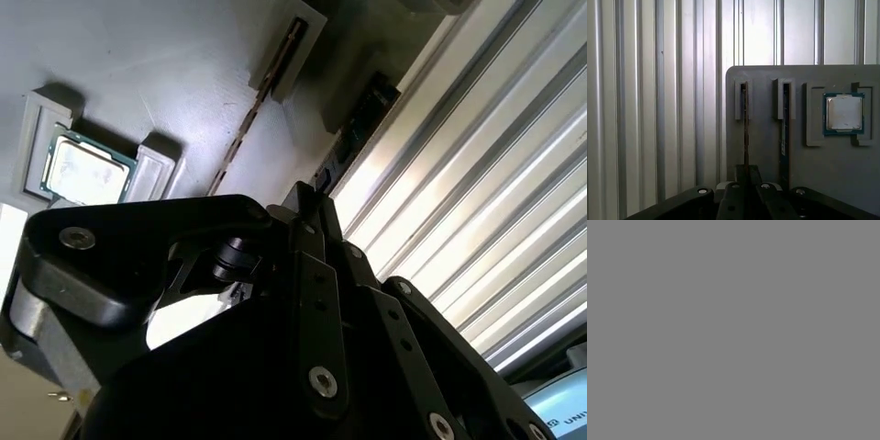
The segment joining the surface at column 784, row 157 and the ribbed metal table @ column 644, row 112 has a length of 0.14 m.
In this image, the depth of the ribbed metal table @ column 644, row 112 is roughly 0.20 m.
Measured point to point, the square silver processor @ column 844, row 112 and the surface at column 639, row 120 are 0.19 m apart.
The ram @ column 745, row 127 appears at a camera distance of 0.19 m.
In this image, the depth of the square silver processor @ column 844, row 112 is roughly 0.18 m.
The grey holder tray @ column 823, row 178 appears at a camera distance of 0.19 m.
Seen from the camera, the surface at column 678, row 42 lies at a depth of 0.20 m.
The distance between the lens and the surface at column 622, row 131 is 0.20 m.
